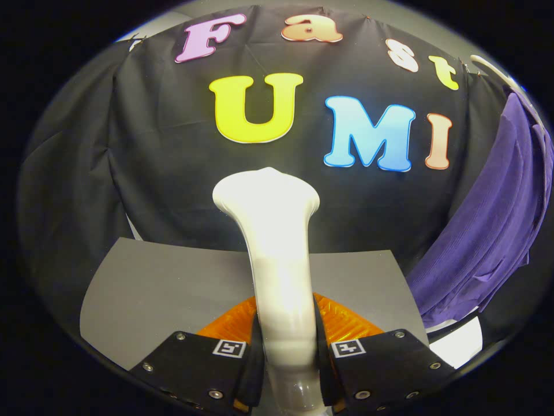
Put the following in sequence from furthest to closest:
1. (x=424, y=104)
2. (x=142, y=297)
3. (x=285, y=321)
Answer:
(x=424, y=104), (x=142, y=297), (x=285, y=321)

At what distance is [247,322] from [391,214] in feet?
2.69

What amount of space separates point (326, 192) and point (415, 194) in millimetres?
407

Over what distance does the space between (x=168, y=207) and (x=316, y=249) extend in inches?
27.29

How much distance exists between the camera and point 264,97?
1.759ft

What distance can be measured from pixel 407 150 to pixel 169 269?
0.84 meters

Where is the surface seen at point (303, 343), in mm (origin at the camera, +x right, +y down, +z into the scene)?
(13, 85, 77)

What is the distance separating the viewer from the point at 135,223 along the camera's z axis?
715 millimetres

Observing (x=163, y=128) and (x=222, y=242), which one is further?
(x=222, y=242)

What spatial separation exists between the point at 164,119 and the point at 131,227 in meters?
0.63

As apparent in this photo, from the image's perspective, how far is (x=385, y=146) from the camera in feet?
1.94

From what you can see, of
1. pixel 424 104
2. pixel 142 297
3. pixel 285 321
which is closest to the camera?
pixel 285 321

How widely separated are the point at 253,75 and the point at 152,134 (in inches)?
17.02

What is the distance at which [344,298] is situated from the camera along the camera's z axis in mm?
219

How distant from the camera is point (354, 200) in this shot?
71.4 cm

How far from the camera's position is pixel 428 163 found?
58.1cm

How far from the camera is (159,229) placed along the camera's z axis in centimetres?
77.0

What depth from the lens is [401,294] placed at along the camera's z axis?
8.22 inches

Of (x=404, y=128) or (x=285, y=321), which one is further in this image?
(x=404, y=128)

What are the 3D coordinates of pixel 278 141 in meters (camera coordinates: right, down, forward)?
(0.002, -0.262, 0.618)

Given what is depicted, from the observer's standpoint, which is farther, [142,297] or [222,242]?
[222,242]

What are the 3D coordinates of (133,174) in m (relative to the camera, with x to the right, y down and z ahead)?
(-0.592, -0.165, 0.603)

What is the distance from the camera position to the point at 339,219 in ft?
2.50
